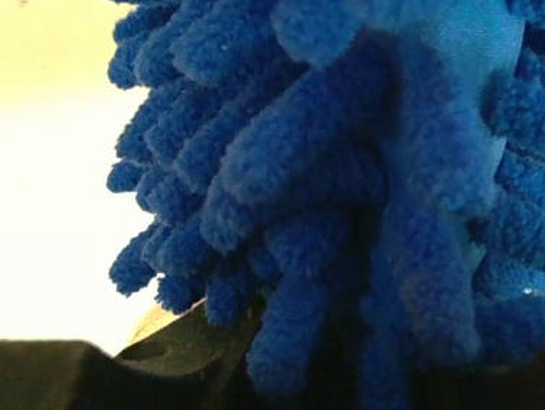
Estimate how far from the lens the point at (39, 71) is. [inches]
Estimated at 11.9 inches.
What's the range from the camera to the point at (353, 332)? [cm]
About 7.8 centimetres from the camera.
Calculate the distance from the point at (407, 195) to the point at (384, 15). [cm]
Close to 2.1 centimetres.
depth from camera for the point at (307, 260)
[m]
Somewhere near 0.073 metres.
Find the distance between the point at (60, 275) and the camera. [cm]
It's about 32.5 centimetres away.
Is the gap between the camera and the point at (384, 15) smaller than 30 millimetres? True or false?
False.
